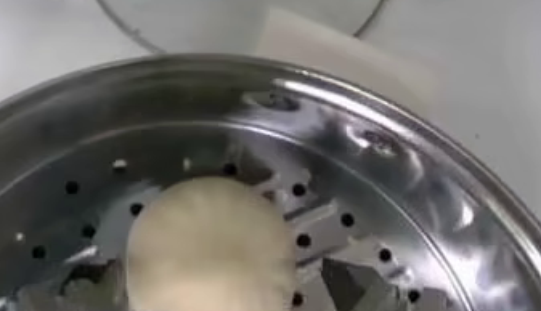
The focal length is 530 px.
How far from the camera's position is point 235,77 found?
249mm

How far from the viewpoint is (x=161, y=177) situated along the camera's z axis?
25.4 centimetres

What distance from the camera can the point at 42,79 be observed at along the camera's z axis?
391mm

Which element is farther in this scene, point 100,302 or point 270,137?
point 270,137

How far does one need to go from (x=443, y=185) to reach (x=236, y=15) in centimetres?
24.4

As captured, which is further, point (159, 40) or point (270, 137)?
point (159, 40)

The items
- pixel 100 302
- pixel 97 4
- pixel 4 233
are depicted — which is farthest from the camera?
pixel 97 4

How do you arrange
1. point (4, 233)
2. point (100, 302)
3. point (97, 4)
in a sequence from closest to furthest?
point (100, 302)
point (4, 233)
point (97, 4)

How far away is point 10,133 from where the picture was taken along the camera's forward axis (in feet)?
0.744

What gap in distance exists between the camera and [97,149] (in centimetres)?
24.7

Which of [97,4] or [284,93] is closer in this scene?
[284,93]

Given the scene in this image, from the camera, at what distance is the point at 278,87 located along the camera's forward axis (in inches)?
9.94

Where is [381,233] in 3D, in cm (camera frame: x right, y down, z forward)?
(5.3, 3.8, 26.8)

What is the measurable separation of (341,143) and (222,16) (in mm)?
214

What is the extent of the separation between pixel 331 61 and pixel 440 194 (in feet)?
0.663

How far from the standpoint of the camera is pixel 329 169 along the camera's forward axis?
0.266 metres

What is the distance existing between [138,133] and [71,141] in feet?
0.107

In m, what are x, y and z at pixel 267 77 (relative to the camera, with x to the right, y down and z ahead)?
(-0.002, -0.037, 0.250)

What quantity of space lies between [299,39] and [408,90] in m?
0.100

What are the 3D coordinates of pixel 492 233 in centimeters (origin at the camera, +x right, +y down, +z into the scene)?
(10.0, 3.6, 25.8)

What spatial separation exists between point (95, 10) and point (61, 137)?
0.681 ft

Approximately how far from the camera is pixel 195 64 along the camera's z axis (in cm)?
24.4

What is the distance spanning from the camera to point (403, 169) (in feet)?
0.859
